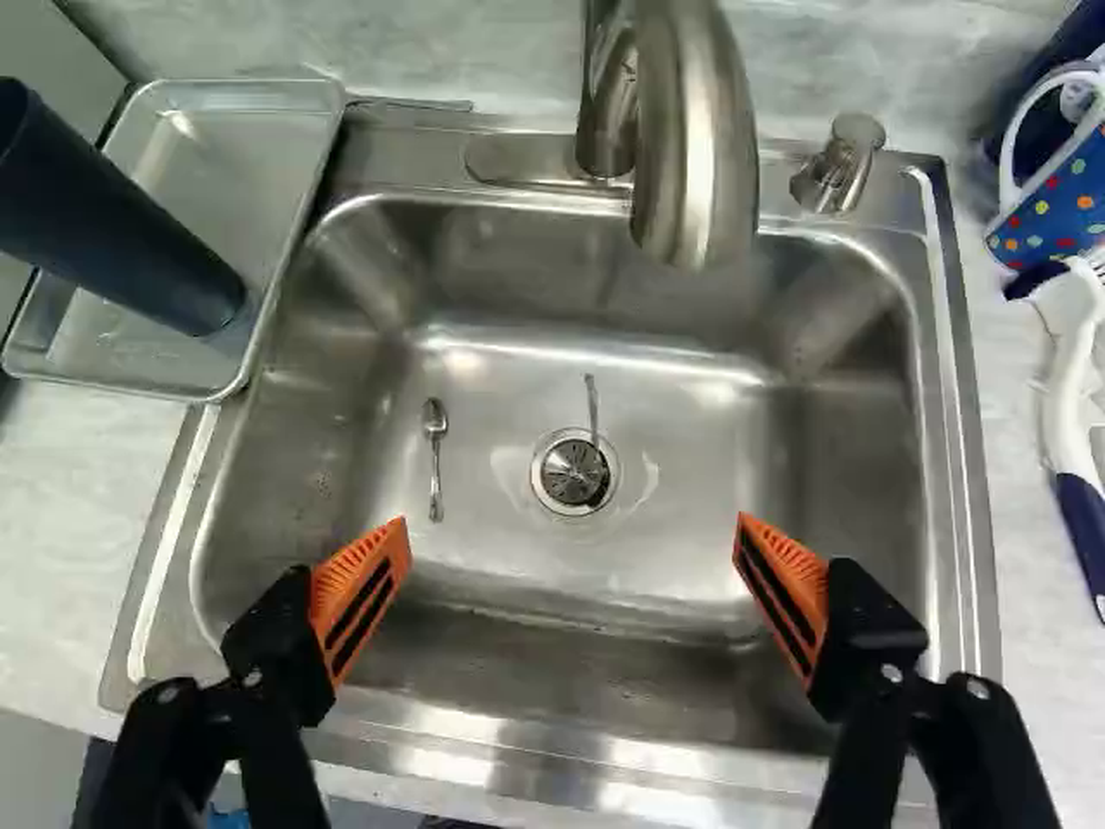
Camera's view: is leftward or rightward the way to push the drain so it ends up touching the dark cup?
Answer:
leftward
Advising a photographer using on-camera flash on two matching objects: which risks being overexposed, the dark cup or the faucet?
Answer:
the faucet
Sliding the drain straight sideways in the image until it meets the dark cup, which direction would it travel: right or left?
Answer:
left
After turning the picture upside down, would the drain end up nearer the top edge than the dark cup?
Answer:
yes
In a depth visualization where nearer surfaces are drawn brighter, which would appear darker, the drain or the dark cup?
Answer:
the drain
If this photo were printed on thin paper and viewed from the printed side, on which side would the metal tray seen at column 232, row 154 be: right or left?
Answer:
left
